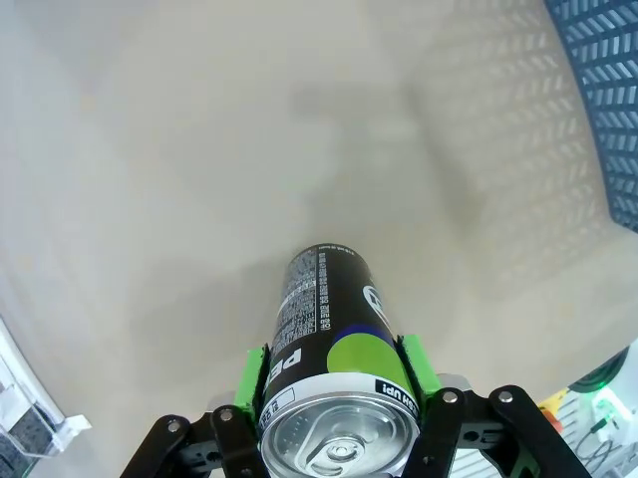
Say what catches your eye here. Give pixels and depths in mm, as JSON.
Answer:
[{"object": "can", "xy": [334, 328], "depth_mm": 124}]

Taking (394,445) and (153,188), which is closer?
(394,445)

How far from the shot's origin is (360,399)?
0.094 meters

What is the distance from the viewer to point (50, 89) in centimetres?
19.9

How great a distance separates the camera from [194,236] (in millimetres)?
237

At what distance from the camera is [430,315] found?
259mm

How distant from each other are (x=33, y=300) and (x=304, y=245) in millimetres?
254

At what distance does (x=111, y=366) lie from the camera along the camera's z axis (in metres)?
0.267

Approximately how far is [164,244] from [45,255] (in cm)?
12.0

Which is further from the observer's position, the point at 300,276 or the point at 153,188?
the point at 153,188

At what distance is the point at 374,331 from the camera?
0.127 m

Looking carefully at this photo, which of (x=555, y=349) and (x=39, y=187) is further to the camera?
(x=555, y=349)

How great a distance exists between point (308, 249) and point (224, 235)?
0.060 metres

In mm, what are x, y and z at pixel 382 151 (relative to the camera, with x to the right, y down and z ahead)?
(36, -69, 225)

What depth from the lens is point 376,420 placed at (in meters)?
0.097

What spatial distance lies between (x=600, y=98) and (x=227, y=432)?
30.0cm

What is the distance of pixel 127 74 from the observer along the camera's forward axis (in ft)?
0.662

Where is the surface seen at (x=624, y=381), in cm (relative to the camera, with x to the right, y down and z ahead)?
(46.5, 19.3, 40.0)
